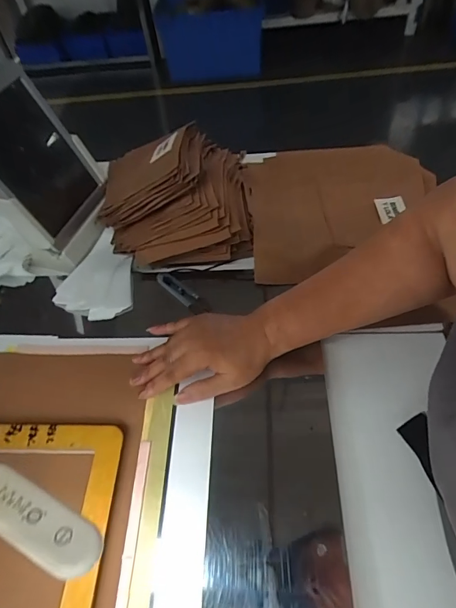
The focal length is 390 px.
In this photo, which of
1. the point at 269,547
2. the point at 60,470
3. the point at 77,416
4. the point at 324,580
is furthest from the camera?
the point at 324,580

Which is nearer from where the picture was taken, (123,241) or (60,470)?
(60,470)

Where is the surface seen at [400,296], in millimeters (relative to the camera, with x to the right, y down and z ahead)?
(168, -7, 382)

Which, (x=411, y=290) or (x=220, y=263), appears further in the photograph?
(x=220, y=263)

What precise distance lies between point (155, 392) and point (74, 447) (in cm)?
9.5

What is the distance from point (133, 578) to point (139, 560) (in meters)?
0.01

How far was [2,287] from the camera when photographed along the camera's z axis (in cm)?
55.2

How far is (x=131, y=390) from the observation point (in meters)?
0.44

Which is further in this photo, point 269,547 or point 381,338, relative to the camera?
point 381,338

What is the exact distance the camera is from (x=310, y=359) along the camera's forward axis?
47.2cm

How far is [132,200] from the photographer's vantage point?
1.789 ft

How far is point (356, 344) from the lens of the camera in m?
0.48

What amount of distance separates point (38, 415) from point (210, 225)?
30.8 cm

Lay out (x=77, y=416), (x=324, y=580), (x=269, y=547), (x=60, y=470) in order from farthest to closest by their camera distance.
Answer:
(x=324, y=580)
(x=77, y=416)
(x=60, y=470)
(x=269, y=547)

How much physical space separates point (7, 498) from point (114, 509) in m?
0.16

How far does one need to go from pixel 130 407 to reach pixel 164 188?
0.931ft

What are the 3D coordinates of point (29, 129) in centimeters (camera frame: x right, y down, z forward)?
(-28.8, -25.4, 56.7)

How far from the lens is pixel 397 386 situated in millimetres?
441

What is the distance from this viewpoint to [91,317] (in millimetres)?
509

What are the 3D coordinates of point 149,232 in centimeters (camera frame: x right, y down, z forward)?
(-10.8, -9.8, 54.0)

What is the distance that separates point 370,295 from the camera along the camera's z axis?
0.38 m

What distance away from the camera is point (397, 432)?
402mm

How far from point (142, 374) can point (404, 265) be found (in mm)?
296
